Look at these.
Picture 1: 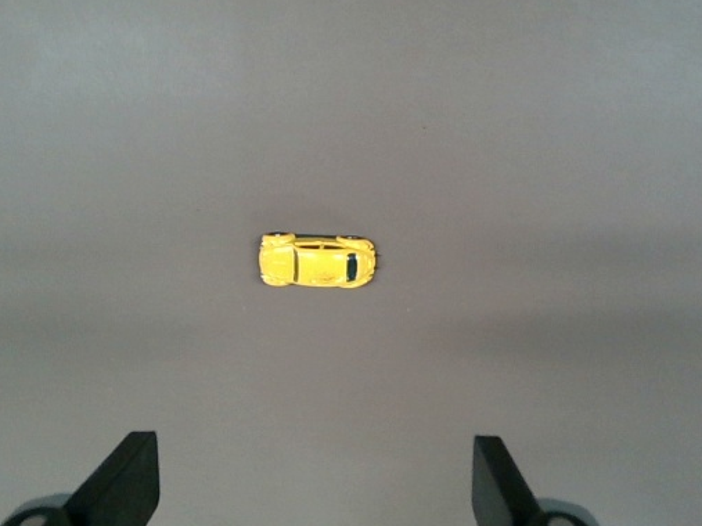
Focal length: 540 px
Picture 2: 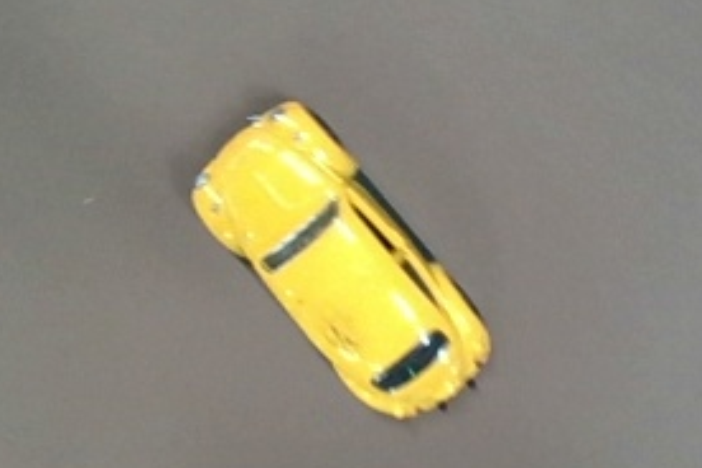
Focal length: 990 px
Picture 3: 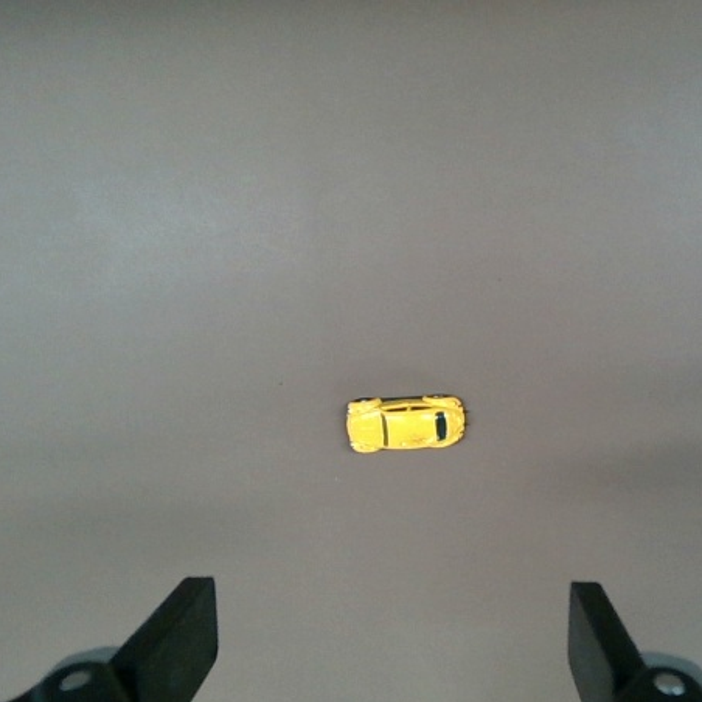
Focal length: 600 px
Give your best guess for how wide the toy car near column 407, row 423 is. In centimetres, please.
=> Measured across, the toy car near column 407, row 423 comes to 4.4 cm.
